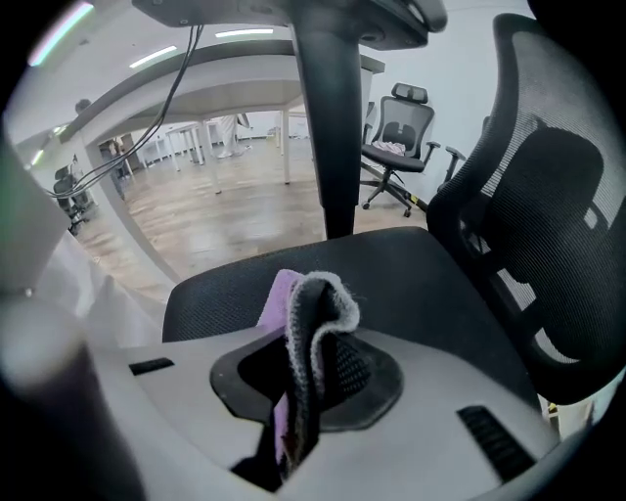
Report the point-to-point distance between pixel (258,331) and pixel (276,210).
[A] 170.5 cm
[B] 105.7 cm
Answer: [B] 105.7 cm
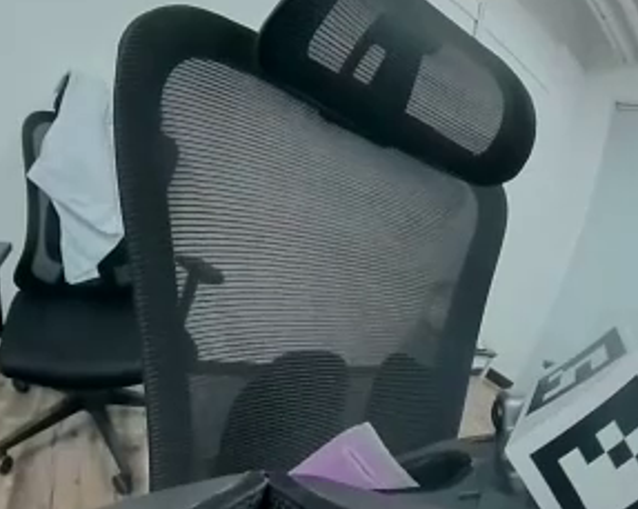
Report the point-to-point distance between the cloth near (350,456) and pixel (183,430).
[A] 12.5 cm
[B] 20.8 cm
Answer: [A] 12.5 cm
